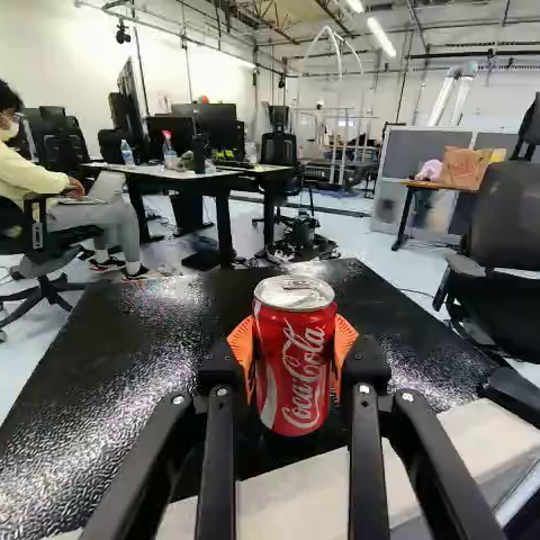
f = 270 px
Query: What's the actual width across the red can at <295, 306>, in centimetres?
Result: Roughly 4.4 cm.
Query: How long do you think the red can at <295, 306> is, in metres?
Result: around 0.117 m
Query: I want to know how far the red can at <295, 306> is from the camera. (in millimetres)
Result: The red can at <295, 306> sits about 165 mm away.
